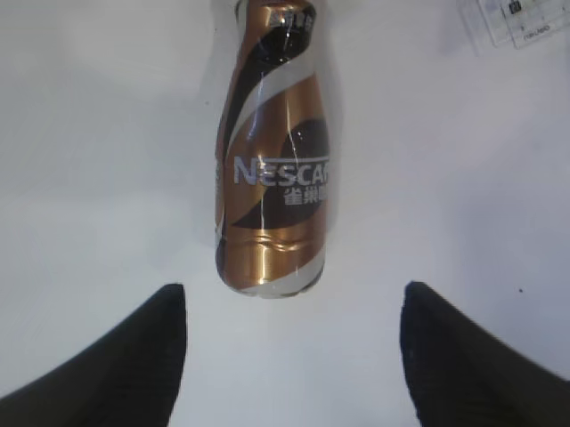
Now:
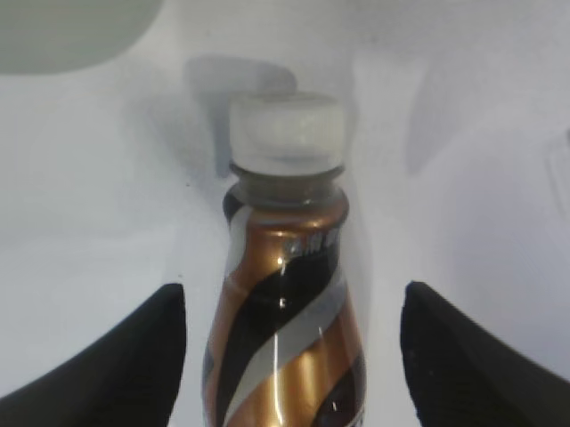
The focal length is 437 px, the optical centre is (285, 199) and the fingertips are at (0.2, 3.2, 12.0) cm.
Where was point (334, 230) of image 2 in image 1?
[303, 18]
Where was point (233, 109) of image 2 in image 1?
out of view
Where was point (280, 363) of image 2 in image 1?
[262, 97]
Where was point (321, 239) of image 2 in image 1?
[292, 18]
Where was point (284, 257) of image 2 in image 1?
[269, 25]
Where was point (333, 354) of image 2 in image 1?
[300, 102]
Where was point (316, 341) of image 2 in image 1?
[289, 88]
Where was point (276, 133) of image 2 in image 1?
out of view
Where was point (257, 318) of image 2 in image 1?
[251, 69]
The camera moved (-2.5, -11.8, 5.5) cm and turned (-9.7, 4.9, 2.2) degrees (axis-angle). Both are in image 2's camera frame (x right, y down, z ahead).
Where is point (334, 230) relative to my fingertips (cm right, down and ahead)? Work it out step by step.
Same point in image 1: (303, 18)
Lens distortion: small
Corrected for the turn = (303, 18) rotated by (9.7, -4.9, -2.2) degrees = (256, -76)
Parallax in y = -76 - 230 = -306 px
Pixels from centre = -76 - 199 = -275 px
Depth = (focal length · move down - pixels from centre · move ahead) / parallax = (437 · (-11.8) - (-275) · 5.5) / (-306) = (-5156.6 - (-1512.5)) / (-306) = -3644.1 / (-306) = 11.9 cm
Right of the camera = (x - centre x) · depth / focal length = (334 - 285) · 11.9 / 437 = 1.3 cm
Down from the camera = (y - centre y) · depth / focal length = (230 - 199) · 11.9 / 437 = 0.8 cm
From the fingertips = (right, down, depth) - fingertips = (1.3, 0.8, 11.9) - (0.2, 3.2, 12.0) = (1.1, -2.4, -0.1) cm
Between the fingers? no
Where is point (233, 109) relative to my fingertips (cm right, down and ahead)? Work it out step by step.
Same point in image 1: out of view, so can't triangulate
Depth by eye ≈ 12.1 cm
Right of the camera = (x - centre x) · depth / focal length = (233 - 285) · 12.1 / 437 = -1.4 cm
Down from the camera = (y - centre y) · depth / focal length = (109 - 199) · 12.1 / 437 = -2.5 cm
From the fingertips = (right, down, depth) - fingertips = (-1.4, -2.5, 12.1) - (0.2, 3.2, 12.0) = (-1.6, -5.7, 0.1) cm
Between the fingers? no
